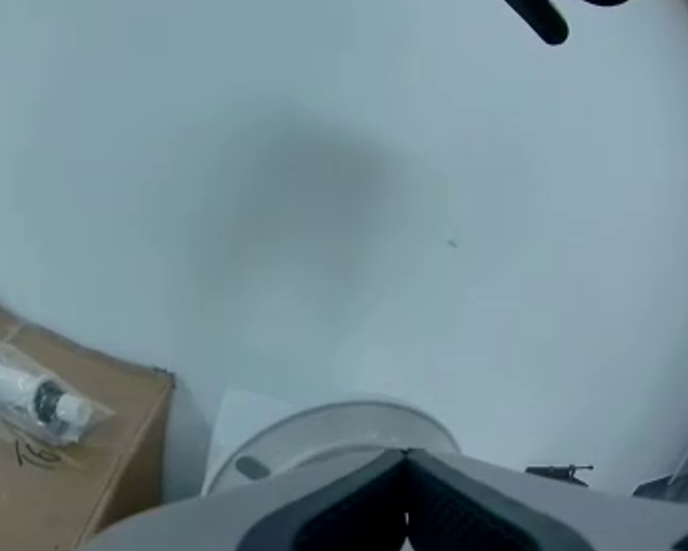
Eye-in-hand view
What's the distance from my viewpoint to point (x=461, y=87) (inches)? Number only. 19.5
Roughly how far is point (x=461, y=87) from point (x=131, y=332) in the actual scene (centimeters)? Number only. 71.8
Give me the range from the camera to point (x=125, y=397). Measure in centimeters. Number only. 39.0
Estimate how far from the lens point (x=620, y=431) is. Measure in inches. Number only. 30.6
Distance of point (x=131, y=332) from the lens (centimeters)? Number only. 46.3
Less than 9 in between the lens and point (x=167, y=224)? Nope.
